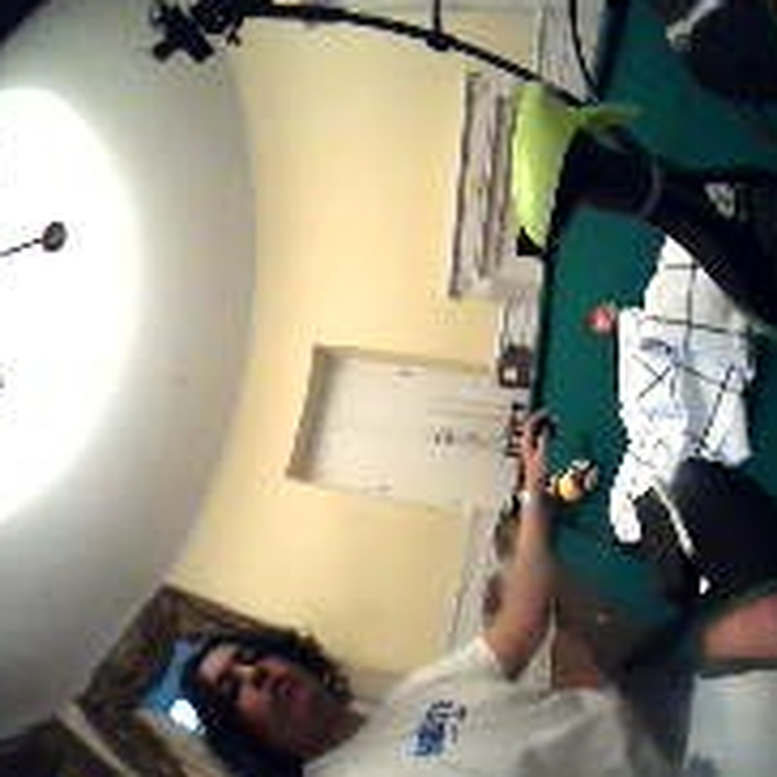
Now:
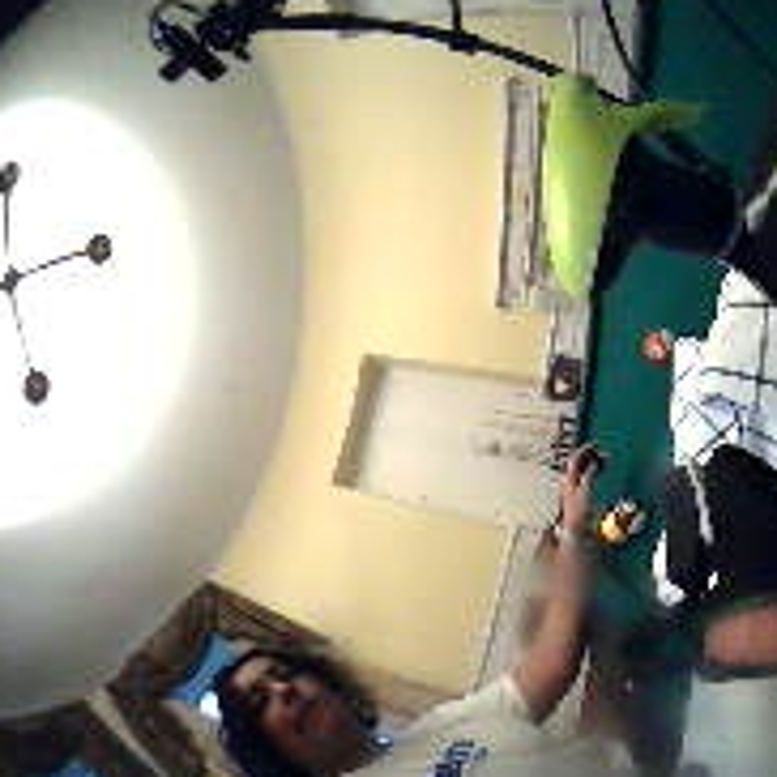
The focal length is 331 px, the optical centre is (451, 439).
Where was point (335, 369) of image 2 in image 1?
[286, 363]
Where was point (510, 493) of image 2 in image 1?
[468, 480]
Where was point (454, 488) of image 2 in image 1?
[411, 478]
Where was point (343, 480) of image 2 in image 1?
[298, 474]
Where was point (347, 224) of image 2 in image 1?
[301, 214]
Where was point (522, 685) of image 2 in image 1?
[494, 643]
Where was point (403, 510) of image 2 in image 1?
[361, 502]
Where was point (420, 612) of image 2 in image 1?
[384, 603]
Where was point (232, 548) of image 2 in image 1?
[189, 549]
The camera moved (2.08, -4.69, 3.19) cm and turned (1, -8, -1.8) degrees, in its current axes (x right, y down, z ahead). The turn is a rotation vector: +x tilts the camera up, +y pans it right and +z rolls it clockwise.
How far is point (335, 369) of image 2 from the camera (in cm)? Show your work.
In image 1: (286, 363)
Lens distortion: too large to triangulate
Estimated depth: about 387.0 cm
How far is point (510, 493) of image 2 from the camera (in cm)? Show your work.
In image 1: (468, 480)
Lens distortion: small
Corrected for the turn = (468, 480) rotated by (-1, 8, 1.8) degrees = (514, 488)
Disparity in y = 488 - 493 = -5 px, too small to triangulate
Estimated depth: about 301.5 cm
